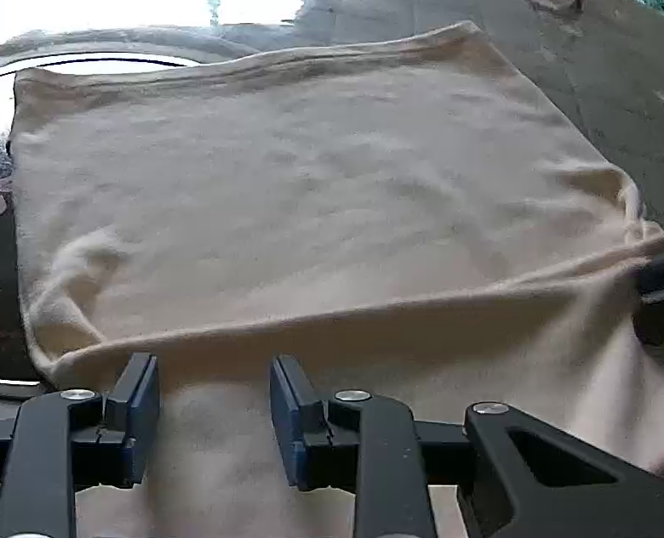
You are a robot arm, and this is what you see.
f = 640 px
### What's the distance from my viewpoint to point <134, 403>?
approx. 113mm

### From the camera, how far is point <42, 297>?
approx. 202mm

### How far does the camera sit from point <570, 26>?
approx. 488mm

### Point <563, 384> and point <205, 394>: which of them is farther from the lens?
point <563, 384>

